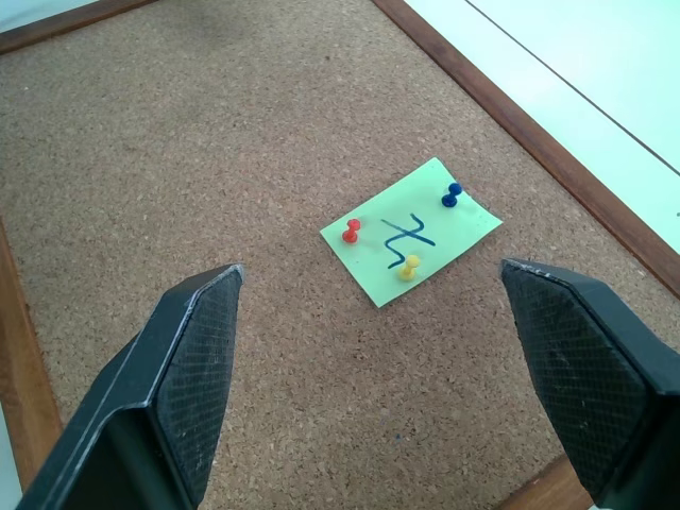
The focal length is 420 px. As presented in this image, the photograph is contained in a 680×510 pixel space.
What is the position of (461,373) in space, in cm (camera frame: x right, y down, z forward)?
(5.4, 5.1, 17.9)

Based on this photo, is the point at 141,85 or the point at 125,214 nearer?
the point at 125,214

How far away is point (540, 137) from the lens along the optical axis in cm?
23.4

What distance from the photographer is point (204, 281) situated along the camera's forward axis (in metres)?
0.086

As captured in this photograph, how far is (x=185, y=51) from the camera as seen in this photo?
0.270 m

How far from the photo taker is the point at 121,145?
236 millimetres

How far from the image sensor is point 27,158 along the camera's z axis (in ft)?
0.761

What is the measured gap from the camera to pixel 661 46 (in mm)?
279

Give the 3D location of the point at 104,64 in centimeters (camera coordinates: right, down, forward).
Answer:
(-14.7, -12.2, 26.5)

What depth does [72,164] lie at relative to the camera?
230 mm

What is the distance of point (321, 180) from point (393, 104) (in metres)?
0.069

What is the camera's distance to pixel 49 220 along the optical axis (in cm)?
21.4

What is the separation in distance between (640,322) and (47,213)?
0.822 feet

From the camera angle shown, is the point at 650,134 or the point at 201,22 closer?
the point at 650,134

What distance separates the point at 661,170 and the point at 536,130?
2.89 inches

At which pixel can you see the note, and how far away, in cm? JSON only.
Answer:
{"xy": [413, 230], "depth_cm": 20.9}

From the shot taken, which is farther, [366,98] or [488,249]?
[366,98]

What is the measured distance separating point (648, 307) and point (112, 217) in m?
0.264
